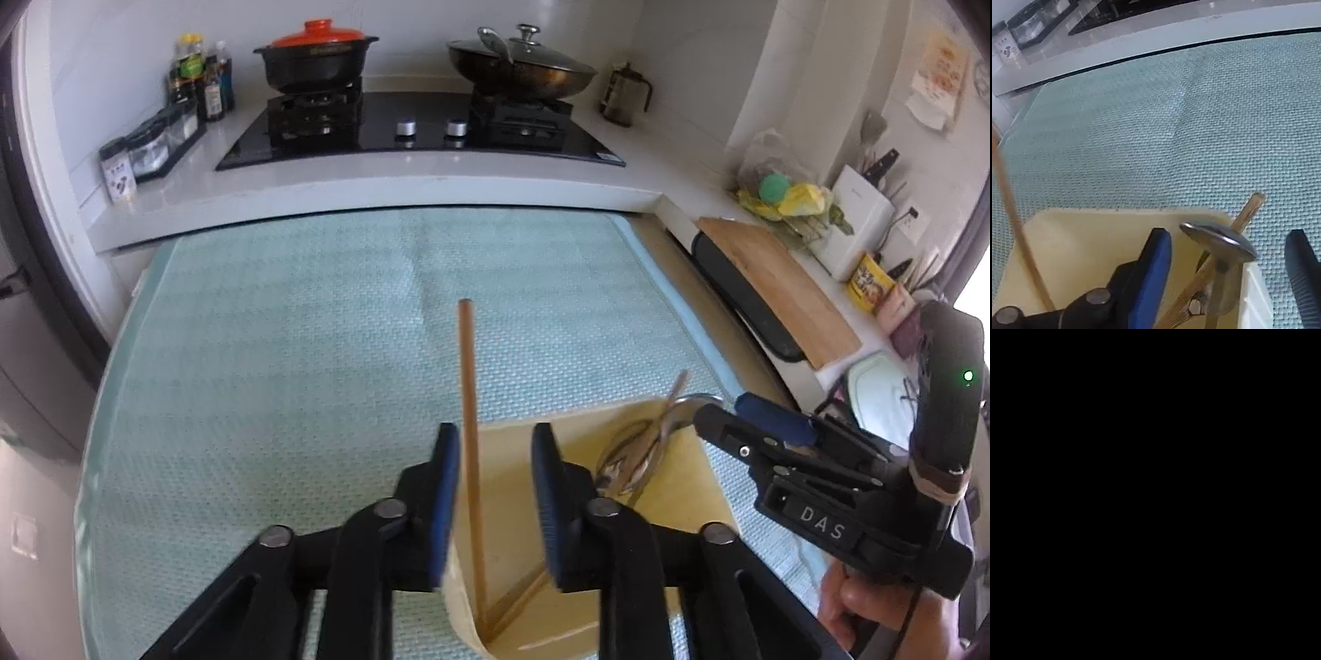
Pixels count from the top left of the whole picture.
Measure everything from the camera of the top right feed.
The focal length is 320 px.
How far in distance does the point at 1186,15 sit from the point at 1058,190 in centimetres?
36.7

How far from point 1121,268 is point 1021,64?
74.6 cm

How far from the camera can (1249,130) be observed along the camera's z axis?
0.37m

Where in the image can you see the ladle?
(1218,249)

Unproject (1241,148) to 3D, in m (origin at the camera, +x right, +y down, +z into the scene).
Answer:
(0.096, -0.018, 0.353)

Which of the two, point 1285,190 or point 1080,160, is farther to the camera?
point 1080,160

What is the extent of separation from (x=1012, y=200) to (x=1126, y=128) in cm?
21.0

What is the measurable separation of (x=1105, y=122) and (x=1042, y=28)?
501mm

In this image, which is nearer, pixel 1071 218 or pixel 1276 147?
pixel 1071 218

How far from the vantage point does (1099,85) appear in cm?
57.7

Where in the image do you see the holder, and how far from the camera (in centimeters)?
[1252,316], 13.2 centimeters

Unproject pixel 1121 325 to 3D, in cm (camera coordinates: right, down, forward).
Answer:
(-1.1, 4.1, 7.5)

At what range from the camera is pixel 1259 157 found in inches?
13.13

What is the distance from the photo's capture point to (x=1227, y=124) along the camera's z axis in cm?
38.8

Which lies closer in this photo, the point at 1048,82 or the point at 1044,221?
the point at 1044,221

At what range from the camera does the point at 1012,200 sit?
458mm

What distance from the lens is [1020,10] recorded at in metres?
0.83

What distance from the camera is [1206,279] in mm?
166

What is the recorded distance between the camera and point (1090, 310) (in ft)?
0.26
